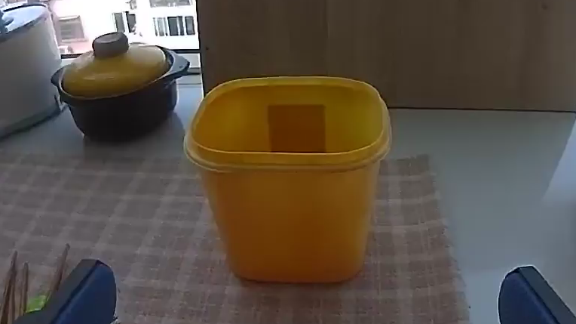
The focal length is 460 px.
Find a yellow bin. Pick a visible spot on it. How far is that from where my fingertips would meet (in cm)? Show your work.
Where the fingertips would meet: at (308, 255), depth ~ 12.9 cm
Yellow bin: at (310, 183), depth ~ 30.7 cm
Forward = object depth - fingertip depth = 30.7 - 12.9 = 17.8 cm
Right of the fingertips ~ 0.3 cm
Down from the fingertips ~ 0.1 cm
Straight-line distance = sqrt(forward**2 + right**2 + down**2) = sqrt(17.8**2 + 0.3**2 + 0.1**2) = 17.8 cm
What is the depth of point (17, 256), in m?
0.397
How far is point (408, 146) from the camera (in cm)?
55.4
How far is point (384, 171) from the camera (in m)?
0.509
